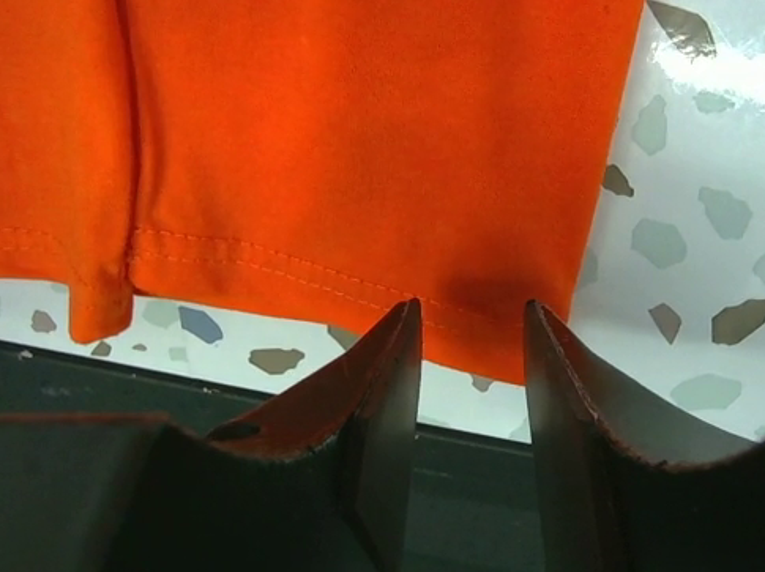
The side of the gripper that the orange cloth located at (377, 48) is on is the left.
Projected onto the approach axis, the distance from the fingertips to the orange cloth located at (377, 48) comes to 1.5 in.
